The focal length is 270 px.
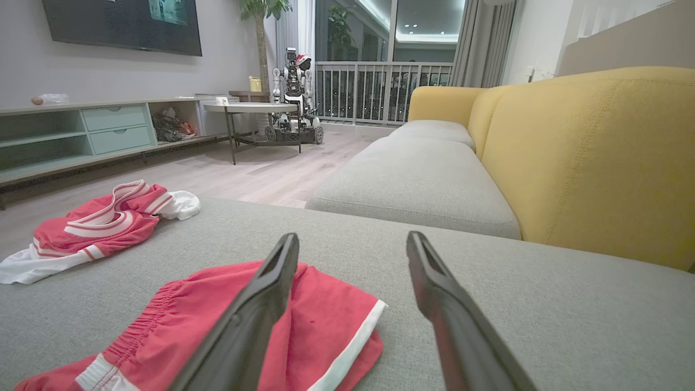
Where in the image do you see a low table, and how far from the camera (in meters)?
[249,108], 2.144 meters

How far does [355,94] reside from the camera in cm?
405.8

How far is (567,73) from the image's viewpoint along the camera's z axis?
4.459 feet

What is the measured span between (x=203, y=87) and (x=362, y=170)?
2.812 meters

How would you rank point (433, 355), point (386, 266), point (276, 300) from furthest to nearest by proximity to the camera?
point (386, 266)
point (433, 355)
point (276, 300)

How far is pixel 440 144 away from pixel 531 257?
1.057m

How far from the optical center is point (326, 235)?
44.1 cm

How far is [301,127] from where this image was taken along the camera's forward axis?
305.5cm

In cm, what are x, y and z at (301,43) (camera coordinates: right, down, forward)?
(-68.6, -255.0, 388.4)

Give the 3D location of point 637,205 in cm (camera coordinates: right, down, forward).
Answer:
(55.9, -2.4, 49.1)

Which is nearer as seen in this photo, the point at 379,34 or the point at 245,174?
the point at 245,174

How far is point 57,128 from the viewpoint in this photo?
5.483 feet

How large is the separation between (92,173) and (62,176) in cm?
19.1

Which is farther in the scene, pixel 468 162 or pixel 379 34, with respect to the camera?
pixel 379 34

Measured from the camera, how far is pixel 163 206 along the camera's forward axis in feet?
1.504

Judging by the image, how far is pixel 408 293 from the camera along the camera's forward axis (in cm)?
31.4

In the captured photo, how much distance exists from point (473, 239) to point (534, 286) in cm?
13.4

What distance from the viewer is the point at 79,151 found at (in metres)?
1.772
